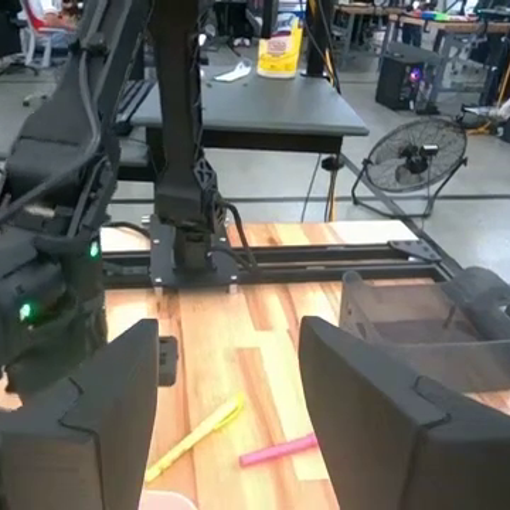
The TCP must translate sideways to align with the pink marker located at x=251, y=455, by 5 cm right.
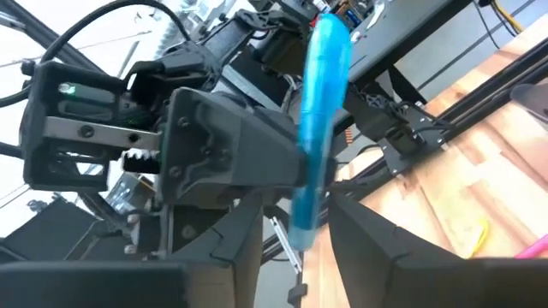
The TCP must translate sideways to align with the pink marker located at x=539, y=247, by 31 cm right.
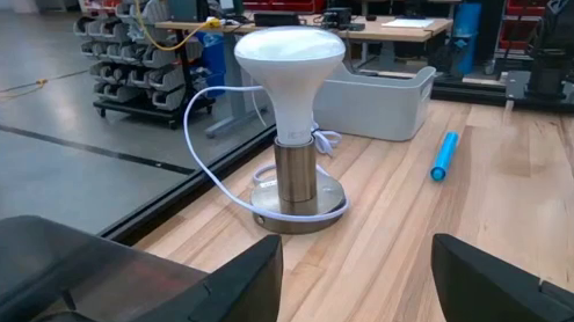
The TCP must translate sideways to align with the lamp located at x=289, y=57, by 4 cm left.
